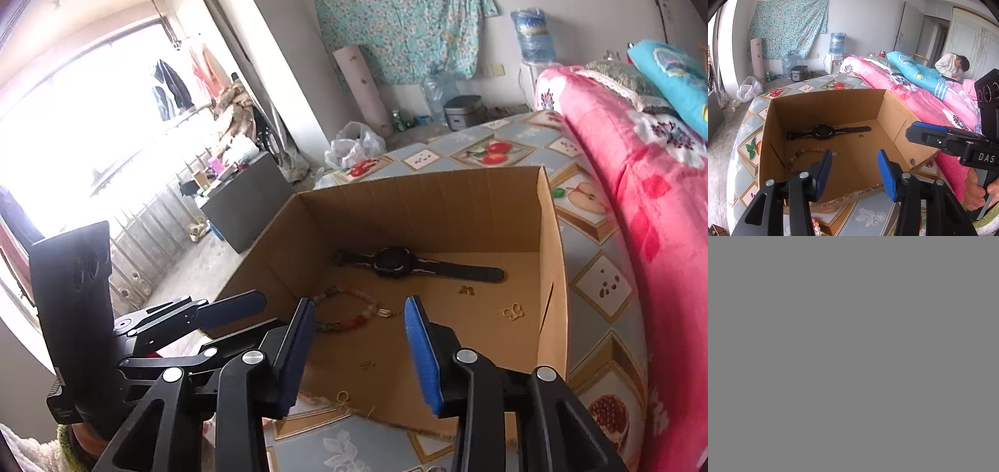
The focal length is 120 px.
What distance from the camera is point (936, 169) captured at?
26.0 cm

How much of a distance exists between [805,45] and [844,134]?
1940 mm

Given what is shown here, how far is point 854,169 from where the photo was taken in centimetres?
24.2

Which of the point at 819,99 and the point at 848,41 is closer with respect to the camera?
the point at 819,99

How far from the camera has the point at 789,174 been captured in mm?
200

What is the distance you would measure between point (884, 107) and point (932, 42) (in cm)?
357.5

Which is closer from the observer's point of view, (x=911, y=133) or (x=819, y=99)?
(x=911, y=133)

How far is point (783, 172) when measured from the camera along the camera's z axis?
194mm

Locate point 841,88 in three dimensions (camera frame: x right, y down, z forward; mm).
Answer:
(-55, -135, 526)

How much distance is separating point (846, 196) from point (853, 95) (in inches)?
9.34

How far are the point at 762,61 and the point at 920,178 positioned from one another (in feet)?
7.503

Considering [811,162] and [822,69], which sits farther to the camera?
[822,69]

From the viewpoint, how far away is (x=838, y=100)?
0.290 meters

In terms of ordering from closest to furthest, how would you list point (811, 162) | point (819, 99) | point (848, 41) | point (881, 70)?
point (811, 162) < point (819, 99) < point (881, 70) < point (848, 41)

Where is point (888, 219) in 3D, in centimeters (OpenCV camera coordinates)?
(7.0, 19.7, 16.0)

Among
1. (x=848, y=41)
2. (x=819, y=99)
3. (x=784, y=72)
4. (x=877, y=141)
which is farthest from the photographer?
(x=848, y=41)

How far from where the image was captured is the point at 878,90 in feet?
1.022

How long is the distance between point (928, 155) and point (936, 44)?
366.6cm

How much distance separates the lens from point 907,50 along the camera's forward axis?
7.524 feet

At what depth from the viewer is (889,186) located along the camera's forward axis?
74 millimetres

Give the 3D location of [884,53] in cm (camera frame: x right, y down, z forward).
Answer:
(36.7, -78.3, 124.3)

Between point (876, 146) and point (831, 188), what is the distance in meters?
0.159

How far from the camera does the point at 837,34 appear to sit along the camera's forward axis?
1.514 m
